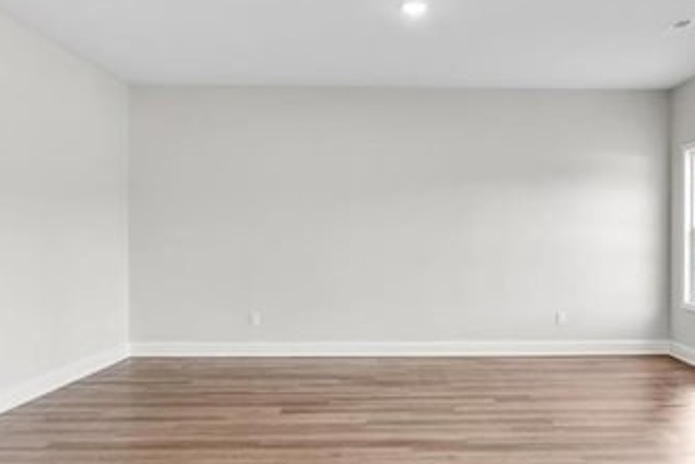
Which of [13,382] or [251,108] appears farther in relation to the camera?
[251,108]

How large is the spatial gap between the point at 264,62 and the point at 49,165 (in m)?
1.82

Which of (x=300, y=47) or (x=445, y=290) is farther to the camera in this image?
(x=445, y=290)

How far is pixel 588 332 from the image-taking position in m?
5.68

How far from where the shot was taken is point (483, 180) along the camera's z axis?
578 centimetres

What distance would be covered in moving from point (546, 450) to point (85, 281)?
4003mm

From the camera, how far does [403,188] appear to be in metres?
5.85

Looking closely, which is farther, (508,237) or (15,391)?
(508,237)

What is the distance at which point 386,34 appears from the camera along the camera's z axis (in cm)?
421

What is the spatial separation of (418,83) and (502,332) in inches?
101

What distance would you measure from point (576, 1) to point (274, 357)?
13.5ft

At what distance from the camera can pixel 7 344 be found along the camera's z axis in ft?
14.1

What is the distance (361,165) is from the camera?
5883mm

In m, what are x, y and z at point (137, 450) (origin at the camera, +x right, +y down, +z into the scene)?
(-1.11, 1.18, 3.43)

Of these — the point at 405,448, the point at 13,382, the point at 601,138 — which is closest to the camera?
the point at 405,448

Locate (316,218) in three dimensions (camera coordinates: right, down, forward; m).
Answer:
(-0.26, -0.14, 5.93)

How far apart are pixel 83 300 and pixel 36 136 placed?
1433 millimetres

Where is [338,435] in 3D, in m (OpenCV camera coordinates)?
(-0.03, 1.19, 3.54)

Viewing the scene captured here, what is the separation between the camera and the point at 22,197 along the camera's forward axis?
4.46 meters

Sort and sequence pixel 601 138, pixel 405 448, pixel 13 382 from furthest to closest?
pixel 601 138 → pixel 13 382 → pixel 405 448

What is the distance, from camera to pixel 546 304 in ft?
18.8

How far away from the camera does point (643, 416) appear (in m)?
3.64

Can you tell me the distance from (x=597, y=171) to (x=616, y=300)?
1.30 meters
